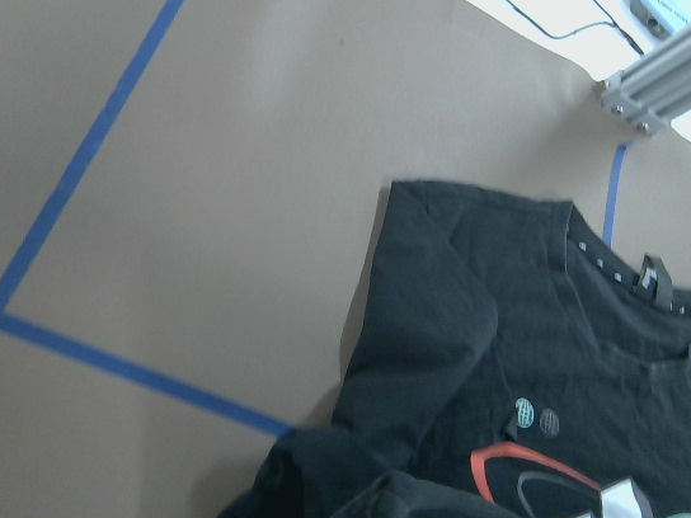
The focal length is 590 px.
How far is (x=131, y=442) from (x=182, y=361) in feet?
0.168

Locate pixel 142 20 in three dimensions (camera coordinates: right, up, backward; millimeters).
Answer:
(-138, 162, -396)

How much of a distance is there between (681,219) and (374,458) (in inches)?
15.47

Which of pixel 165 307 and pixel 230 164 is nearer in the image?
pixel 165 307

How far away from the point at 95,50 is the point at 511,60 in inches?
13.79

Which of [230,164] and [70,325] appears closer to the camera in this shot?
[70,325]

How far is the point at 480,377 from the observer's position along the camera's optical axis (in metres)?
0.416

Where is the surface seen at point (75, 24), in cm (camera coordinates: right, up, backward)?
(-17.5, 15.2, -37.6)

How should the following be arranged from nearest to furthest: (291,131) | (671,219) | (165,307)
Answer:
(165,307) → (291,131) → (671,219)

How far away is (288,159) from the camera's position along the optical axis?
412mm

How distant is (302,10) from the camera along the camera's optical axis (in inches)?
17.83

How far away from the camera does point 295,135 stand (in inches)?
16.52

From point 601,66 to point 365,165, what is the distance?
1.581ft

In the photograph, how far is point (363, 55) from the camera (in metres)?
0.465

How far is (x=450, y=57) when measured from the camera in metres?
0.503

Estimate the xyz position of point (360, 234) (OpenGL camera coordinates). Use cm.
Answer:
(1.0, 1.8, -41.8)

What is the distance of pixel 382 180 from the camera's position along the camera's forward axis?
439 mm

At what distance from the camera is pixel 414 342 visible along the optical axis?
1.335 feet

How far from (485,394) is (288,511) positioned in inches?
6.19

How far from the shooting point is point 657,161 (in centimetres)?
57.2

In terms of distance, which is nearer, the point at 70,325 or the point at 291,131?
the point at 70,325

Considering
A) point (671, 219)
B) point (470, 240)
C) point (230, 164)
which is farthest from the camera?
point (671, 219)
